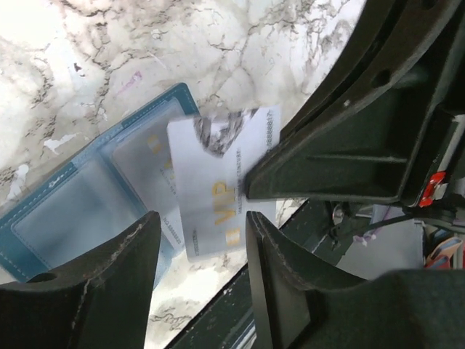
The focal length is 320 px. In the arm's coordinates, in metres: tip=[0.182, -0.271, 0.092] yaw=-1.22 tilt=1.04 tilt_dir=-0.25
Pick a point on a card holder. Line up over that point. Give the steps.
Card holder: pixel (86, 203)
Where the gripper would land: (182, 212)
Error right in the image ~ -0.029 m
Error up in the image ~ 0.002 m
Image right, in the arm's axes = (cos(yaw), sin(yaw)) = (cos(-1.22), sin(-1.22)) = (0.344, -0.939)
Image up, in the arm's axes = (-sin(yaw), cos(yaw)) = (0.939, 0.344)
Move = error right * image right + error up * image up = -0.029 * (0.344, -0.939) + 0.002 * (0.939, 0.344) = (-0.008, 0.028) m
Target = tip + move = (0.182, -0.271) + (-0.008, 0.028) = (0.174, -0.243) m
Distance to move = sqrt((-0.008)**2 + 0.028**2) = 0.029 m
Lined up before the move (within 0.02 m)? 0.029 >= 0.02, so no
